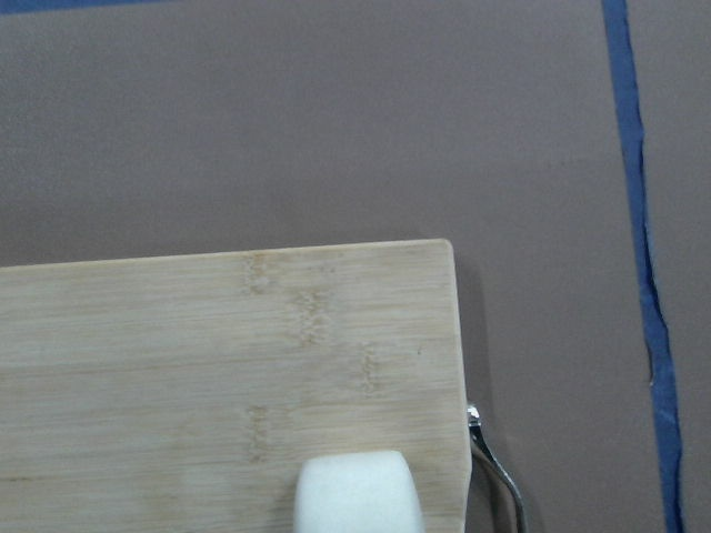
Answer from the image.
**I'd like the distance from the camera to pixel 284,341. Answer in a sentence.**
The camera is 180 mm from pixel 284,341.

**How far back from the lens is pixel 446,191? Tell me briefly.**
199 mm.

**I need to know: is pixel 682,293 over 420 mm from the camera? True or false?**
False

**How far from the camera would you say pixel 572,141 is? Tell me briefly.**
Roughly 201 mm from the viewpoint.

**What depth would a depth sensor at the camera report for pixel 161,415? Tell me briefly.**
About 178 mm from the camera.

**camera to pixel 160,159 distance pls
Tell me briefly.**
Roughly 200 mm from the viewpoint.

**depth of pixel 369,114
Tell me briefly.**
Depth: 202 mm.

